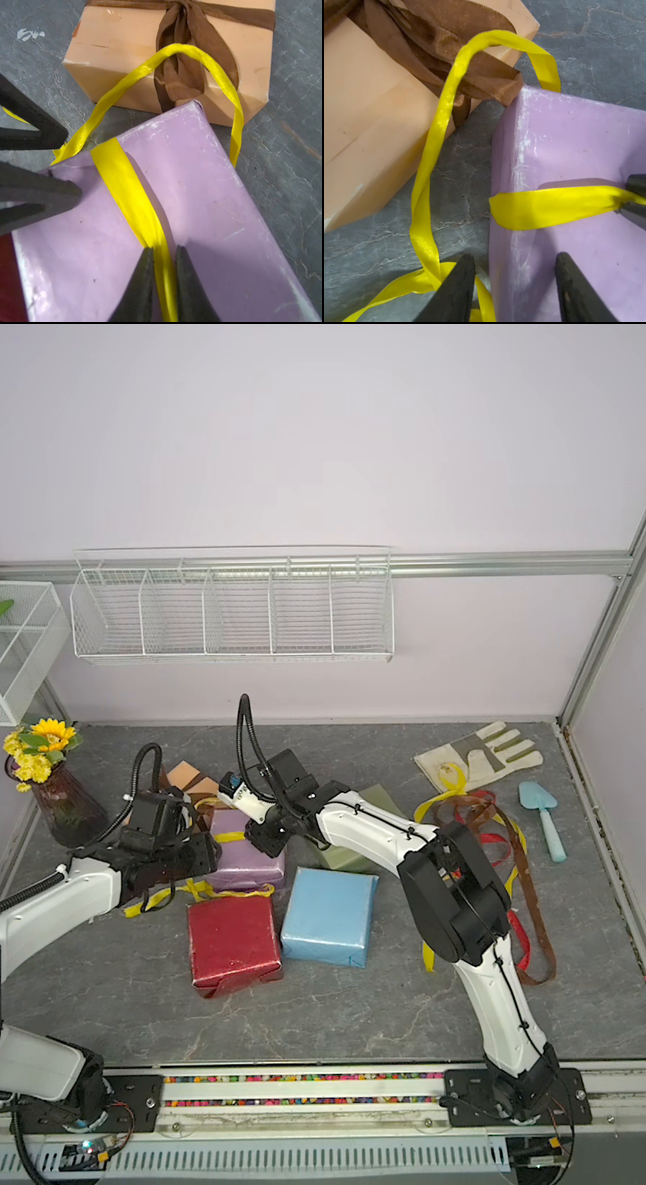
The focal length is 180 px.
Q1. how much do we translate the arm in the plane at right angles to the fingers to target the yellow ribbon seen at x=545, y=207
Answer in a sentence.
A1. Correction is 0.02 meters to the right and 0.03 meters up.

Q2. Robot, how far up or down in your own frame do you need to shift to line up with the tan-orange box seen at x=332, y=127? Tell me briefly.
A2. Should be 0.06 meters up.

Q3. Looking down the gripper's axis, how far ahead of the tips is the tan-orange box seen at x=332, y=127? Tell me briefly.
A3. Approx. 0.02 meters.

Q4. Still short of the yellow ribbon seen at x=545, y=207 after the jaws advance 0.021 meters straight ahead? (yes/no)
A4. No

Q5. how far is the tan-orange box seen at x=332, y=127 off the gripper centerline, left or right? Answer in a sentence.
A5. It comes to 0.08 meters to the left.

